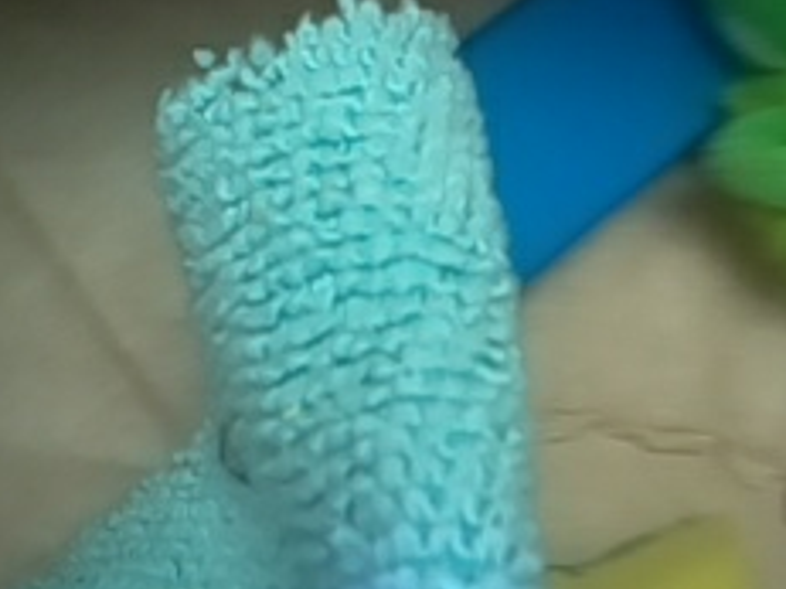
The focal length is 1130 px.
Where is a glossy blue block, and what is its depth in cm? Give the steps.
Location: (593, 86)
Edges: (521, 0), (652, 178)
Size in pixels = sqrt((652 - 521)^2 + (178 - 0)^2) = 221 px
True size ≈ 2.9 cm
Distance from the camera = focal length * true size / size in pixels = 1130 * 2.9 / 221 = 14.8 cm
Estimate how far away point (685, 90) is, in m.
0.146
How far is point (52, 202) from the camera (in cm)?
14.8
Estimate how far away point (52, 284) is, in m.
0.147
